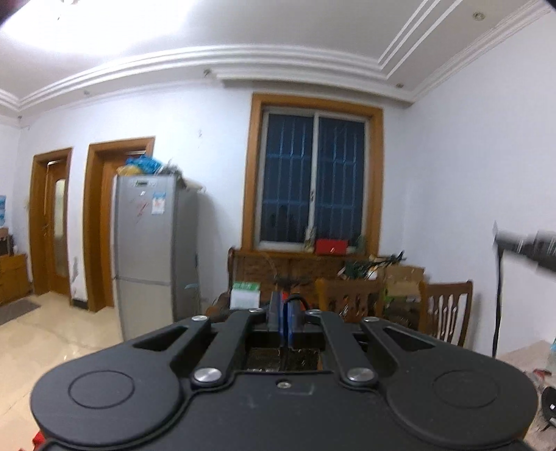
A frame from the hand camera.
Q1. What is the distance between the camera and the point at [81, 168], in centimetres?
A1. The camera is 208.6 centimetres from the point at [81, 168].

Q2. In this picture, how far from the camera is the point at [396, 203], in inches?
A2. About 88.2 inches from the camera.

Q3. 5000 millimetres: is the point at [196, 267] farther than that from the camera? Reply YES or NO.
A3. NO

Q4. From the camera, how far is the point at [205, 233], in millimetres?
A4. 2221 millimetres from the camera.

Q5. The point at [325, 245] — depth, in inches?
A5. Roughly 87.9 inches.

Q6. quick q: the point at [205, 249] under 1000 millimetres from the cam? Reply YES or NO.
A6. NO

